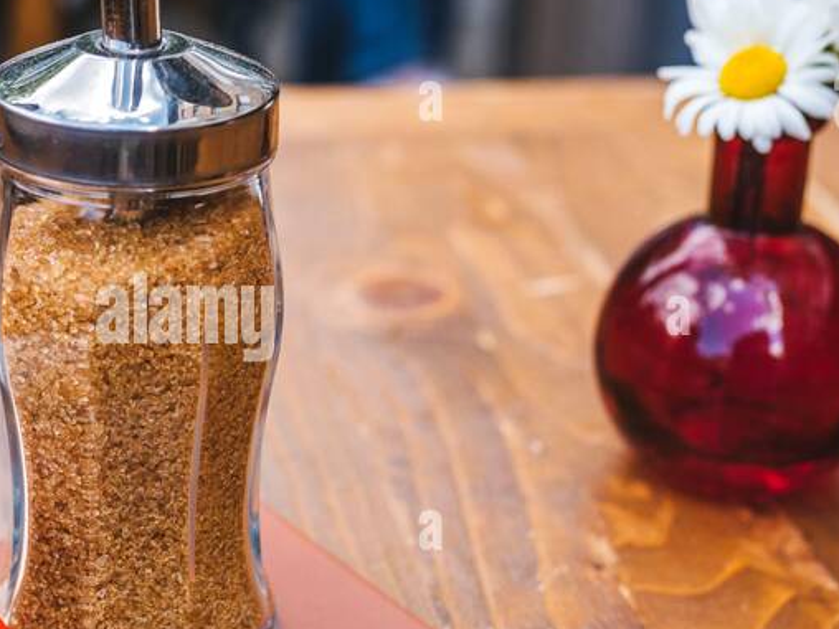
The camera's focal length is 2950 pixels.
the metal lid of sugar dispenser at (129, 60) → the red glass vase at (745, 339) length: 20.0 centimeters.
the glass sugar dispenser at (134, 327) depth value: 61.5 centimeters.
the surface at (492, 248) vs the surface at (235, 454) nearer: The surface at (235, 454).
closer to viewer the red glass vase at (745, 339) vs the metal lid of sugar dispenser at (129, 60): The metal lid of sugar dispenser.
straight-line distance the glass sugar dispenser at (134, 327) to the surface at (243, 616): 8.2 centimeters.
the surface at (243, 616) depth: 66.0 centimeters.
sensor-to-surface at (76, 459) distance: 63.1 centimeters.
